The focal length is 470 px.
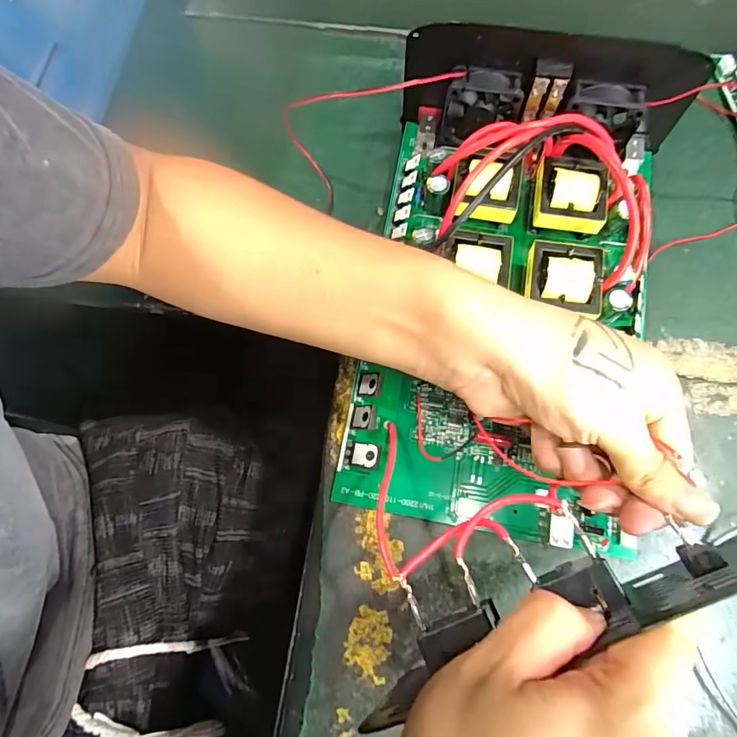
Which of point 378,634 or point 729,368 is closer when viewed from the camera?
point 378,634

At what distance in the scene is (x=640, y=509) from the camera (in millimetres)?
207

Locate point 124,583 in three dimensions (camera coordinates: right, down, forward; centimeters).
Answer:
(-18.7, 16.4, 35.5)

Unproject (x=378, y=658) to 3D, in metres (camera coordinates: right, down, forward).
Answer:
(0.006, 0.168, 0.269)

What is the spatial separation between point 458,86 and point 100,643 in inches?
18.14

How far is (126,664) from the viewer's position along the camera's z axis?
13.13 inches

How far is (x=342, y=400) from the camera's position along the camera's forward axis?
312 mm

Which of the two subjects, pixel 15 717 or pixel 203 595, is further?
pixel 203 595

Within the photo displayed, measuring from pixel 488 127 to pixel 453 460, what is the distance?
21.8 cm

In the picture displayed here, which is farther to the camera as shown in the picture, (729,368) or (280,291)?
(729,368)

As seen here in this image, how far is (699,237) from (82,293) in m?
0.449

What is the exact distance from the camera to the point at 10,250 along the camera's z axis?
0.211 metres

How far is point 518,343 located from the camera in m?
0.198

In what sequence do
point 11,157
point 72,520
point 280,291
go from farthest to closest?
point 72,520 > point 280,291 > point 11,157

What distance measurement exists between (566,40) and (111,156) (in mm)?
273

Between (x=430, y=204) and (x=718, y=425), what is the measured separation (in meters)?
0.244

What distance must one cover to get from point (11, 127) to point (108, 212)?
5.3cm

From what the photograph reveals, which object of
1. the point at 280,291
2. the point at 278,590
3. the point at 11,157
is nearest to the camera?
the point at 11,157

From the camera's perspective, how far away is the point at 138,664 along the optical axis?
0.337 meters

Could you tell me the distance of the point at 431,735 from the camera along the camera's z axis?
150 mm

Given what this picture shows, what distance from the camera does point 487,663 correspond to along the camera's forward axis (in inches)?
6.18

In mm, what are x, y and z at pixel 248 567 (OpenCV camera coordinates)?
(-105, 175, 410)

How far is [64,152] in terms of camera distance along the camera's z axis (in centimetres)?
21.0
